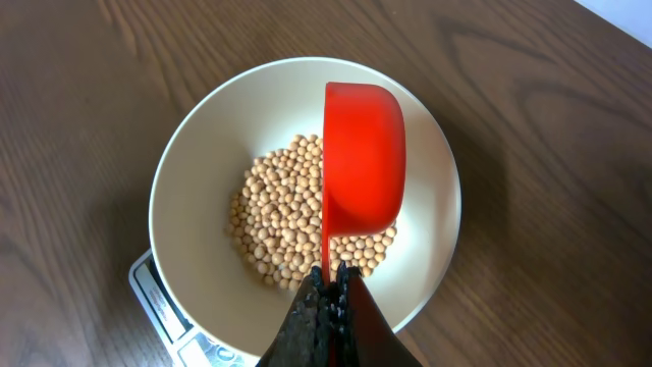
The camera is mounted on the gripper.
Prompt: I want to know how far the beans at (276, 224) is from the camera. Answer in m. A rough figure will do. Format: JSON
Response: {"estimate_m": 0.23}

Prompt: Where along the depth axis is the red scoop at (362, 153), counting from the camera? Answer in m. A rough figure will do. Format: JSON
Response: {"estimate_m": 0.10}

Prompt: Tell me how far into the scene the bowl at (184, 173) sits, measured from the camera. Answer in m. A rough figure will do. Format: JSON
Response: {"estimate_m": 0.20}

